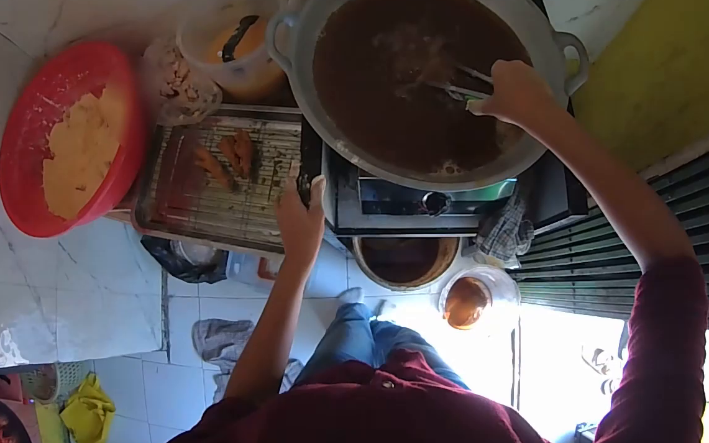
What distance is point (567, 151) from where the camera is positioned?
1.143 ft

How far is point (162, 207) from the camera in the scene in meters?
0.73

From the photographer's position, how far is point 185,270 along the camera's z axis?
4.121ft

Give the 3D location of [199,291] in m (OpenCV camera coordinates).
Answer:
(-0.611, 0.285, 1.415)

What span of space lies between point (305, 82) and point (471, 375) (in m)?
1.22

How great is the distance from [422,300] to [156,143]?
1028 mm

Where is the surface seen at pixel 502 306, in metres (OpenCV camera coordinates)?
(0.554, 0.322, 1.334)

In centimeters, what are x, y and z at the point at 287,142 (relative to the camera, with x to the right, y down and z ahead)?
(-13.2, -15.6, 74.2)

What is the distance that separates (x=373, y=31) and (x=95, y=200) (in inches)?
22.36

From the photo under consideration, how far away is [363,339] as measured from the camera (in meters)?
0.84

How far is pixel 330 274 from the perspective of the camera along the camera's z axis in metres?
1.37

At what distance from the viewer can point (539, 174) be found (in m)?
0.63

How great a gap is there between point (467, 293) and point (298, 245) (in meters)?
1.02

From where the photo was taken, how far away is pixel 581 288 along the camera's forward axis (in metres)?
0.81

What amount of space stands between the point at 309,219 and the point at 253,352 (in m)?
0.19

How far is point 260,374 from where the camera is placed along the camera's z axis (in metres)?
0.42

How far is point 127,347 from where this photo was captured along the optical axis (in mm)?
1135
